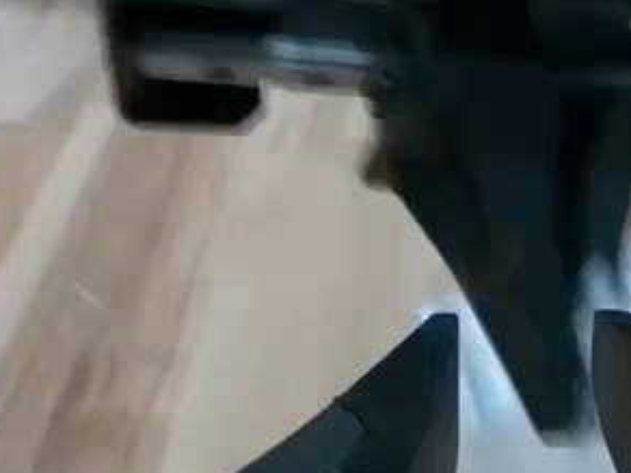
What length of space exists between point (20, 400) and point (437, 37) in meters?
0.222

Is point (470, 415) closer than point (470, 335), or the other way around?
point (470, 415)

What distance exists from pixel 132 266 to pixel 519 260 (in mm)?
220

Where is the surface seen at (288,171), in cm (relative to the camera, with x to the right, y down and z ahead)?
(-1.2, -3.2, 35.9)

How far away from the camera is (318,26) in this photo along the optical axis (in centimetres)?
15.0

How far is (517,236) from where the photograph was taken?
0.138m

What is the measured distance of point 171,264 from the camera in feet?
1.066

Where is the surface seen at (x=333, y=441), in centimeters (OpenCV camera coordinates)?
(0.2, 1.9, 6.6)

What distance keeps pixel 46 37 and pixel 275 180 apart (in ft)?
0.528

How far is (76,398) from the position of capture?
0.287 metres

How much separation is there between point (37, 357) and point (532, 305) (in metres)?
0.220

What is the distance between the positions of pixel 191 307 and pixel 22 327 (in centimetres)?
6.3

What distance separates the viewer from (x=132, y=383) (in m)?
0.290

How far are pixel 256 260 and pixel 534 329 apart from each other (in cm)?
20.0

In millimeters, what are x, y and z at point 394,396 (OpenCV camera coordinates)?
(9, 17, 75)

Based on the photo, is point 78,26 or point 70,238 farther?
point 78,26

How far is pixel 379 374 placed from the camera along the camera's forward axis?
0.081m

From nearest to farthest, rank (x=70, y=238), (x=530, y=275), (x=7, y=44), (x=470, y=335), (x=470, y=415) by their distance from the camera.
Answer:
(x=530, y=275) < (x=470, y=415) < (x=470, y=335) < (x=70, y=238) < (x=7, y=44)

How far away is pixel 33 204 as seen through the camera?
0.344 metres

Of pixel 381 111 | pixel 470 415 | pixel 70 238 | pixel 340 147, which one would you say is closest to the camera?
pixel 381 111

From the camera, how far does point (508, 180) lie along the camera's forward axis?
139 millimetres

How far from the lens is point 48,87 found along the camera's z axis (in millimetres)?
391

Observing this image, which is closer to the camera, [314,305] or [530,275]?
[530,275]
